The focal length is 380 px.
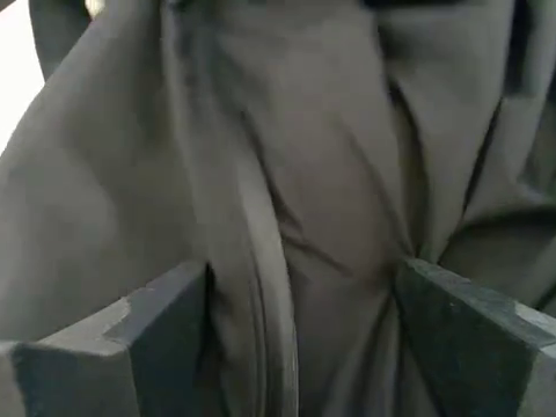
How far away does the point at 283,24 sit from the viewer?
11.3 centimetres

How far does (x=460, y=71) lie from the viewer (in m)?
0.11

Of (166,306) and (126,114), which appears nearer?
(166,306)

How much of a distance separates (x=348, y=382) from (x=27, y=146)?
0.382 ft

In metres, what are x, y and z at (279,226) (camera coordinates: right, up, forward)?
(0.000, -0.005, 0.110)

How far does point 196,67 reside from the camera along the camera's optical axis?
112 millimetres

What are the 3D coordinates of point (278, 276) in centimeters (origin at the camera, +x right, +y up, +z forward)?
(0.0, -1.8, 9.8)

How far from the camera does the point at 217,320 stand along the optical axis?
0.10m

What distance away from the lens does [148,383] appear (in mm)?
66

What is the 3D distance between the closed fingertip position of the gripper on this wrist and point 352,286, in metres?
0.01

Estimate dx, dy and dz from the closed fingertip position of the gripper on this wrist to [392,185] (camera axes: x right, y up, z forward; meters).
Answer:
(0.026, 0.027, 0.001)

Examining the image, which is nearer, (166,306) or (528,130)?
(166,306)

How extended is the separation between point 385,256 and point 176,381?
0.07 metres

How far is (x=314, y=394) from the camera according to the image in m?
0.10

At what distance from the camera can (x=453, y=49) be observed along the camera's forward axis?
113mm

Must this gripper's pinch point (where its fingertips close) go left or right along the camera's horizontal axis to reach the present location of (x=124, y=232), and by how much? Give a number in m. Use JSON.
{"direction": "left", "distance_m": 0.054}

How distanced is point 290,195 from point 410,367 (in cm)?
5.8

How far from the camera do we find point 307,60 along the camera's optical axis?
0.11m

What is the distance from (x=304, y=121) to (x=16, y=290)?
0.307 feet

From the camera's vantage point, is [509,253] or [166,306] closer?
[166,306]

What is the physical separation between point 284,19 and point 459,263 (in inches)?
3.59

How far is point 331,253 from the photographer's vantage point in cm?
11.0

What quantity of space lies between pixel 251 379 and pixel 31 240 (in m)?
0.07

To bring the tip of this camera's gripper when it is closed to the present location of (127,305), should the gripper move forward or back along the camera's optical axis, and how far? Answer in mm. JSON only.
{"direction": "back", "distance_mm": 37}

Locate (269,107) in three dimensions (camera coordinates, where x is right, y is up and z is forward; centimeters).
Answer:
(-0.3, 3.0, 11.1)
